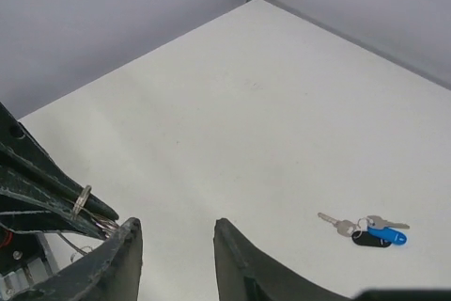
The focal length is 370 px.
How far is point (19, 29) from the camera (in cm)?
72.4
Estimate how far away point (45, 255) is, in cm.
55.7
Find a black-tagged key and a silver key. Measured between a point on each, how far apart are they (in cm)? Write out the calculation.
Black-tagged key: at (363, 238), depth ~ 48.7 cm
Silver key: at (346, 227), depth ~ 50.2 cm
Gap across the image ~ 2.1 cm
Depth gap = 50.2 - 48.7 = 1.5 cm
Straight-line distance = sqrt(gap across the image**2 + depth gap**2) = sqrt(2.1**2 + 1.5**2) = 2.6 cm
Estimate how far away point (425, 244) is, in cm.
47.0
